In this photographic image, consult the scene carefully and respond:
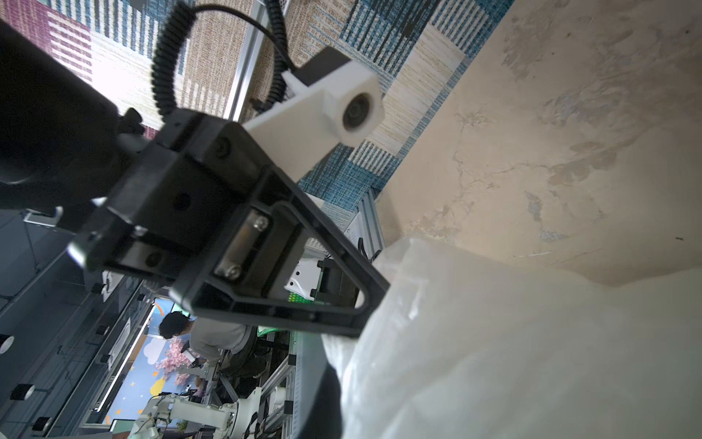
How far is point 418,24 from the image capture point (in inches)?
19.67

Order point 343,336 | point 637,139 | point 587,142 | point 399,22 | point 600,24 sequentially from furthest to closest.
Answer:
point 399,22
point 600,24
point 587,142
point 637,139
point 343,336

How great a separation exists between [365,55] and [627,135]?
17.54 inches

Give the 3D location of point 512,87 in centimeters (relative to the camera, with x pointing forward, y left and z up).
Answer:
(38.5, -25.9, 19.0)

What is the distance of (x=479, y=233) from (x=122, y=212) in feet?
1.257

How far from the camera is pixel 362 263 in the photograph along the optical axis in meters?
0.095

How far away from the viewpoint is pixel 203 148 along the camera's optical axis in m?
0.088

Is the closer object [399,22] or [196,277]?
[196,277]

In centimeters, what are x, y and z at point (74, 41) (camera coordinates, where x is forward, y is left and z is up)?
(47.0, 52.1, 31.5)

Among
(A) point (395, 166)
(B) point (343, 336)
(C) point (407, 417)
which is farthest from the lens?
(A) point (395, 166)

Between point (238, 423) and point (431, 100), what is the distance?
1.132m

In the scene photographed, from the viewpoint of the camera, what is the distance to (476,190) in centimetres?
38.4

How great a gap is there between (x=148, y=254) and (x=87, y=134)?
0.068 metres

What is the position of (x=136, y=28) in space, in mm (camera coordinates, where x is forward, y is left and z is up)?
(465, 399, 334)

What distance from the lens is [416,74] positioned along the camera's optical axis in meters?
0.556

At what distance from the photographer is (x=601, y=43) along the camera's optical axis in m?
0.291

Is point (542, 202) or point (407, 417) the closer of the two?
point (407, 417)

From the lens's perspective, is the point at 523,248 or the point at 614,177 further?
the point at 523,248

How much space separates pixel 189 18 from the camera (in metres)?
0.135

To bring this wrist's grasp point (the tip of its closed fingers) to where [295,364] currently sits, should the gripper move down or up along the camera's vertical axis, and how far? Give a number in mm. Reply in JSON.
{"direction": "down", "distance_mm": 388}

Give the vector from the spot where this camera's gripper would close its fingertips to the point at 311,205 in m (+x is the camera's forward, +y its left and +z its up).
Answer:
(0.007, 0.015, 0.055)

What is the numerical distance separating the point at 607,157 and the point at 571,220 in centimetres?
6.7

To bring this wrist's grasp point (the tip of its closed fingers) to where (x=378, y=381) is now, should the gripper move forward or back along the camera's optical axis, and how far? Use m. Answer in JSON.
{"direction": "back", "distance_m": 0.022}

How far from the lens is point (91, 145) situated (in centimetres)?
11.3

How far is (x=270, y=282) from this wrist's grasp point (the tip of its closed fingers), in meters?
0.045

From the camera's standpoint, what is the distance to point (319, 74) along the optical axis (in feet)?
0.446

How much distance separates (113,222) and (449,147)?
49.6 cm
